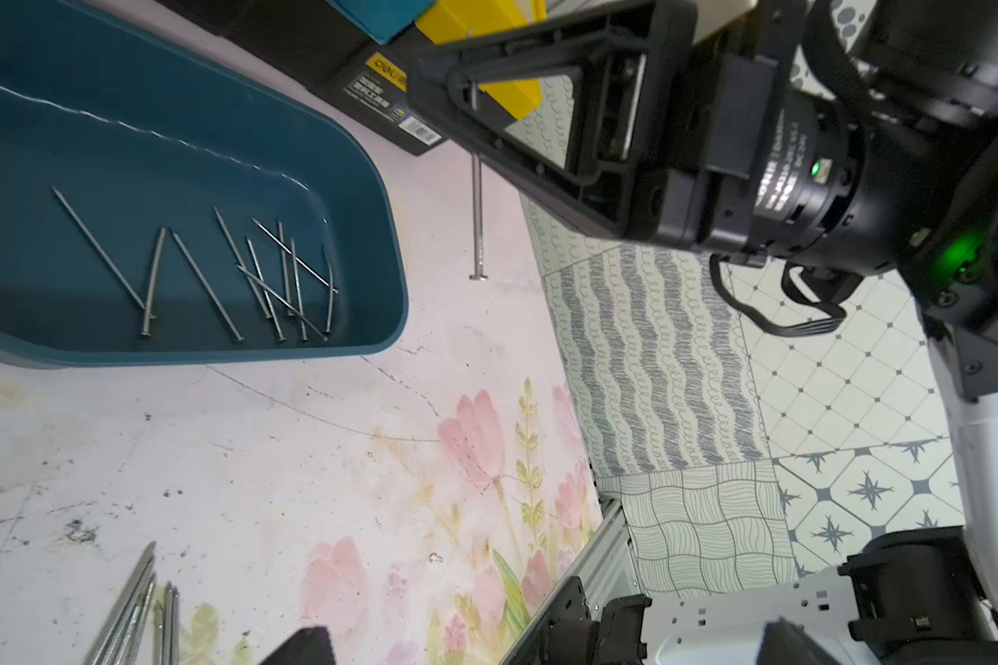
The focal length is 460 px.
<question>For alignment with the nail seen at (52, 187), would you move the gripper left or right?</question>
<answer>left</answer>
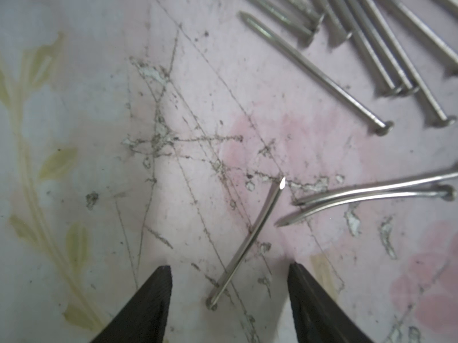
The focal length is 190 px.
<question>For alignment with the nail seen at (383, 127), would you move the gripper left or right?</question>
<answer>right</answer>
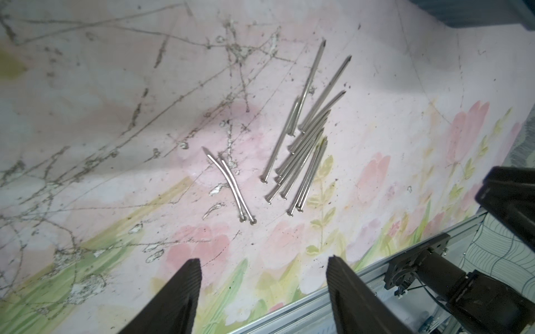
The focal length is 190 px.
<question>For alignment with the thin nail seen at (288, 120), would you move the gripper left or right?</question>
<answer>right</answer>
